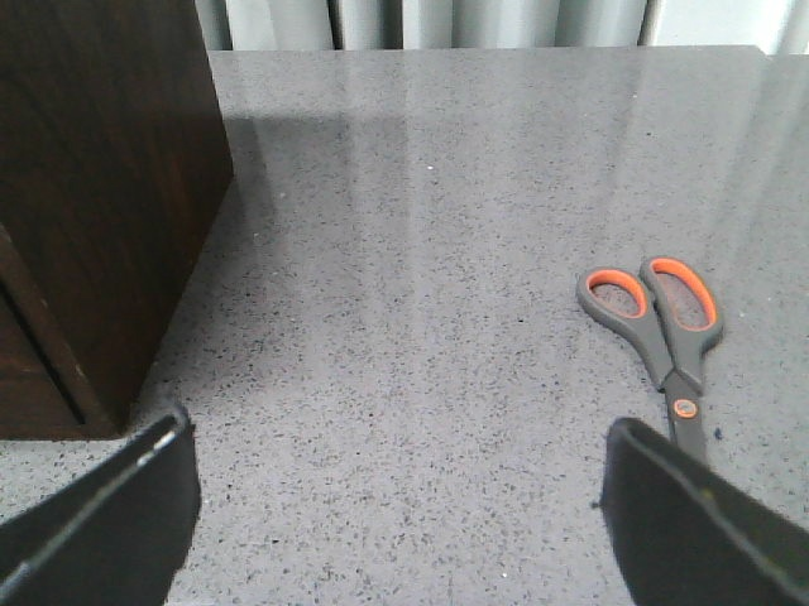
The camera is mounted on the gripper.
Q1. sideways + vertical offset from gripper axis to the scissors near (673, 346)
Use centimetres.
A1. Go 14.5 centimetres to the right and 7.6 centimetres down.

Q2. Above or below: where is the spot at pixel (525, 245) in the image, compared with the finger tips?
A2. In the image, the spot at pixel (525, 245) is above the finger tips.

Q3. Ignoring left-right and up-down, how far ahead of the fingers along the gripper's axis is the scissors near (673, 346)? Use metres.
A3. It's 0.203 metres.

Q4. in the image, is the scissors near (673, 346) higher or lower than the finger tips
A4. The scissors near (673, 346) is higher in the image.

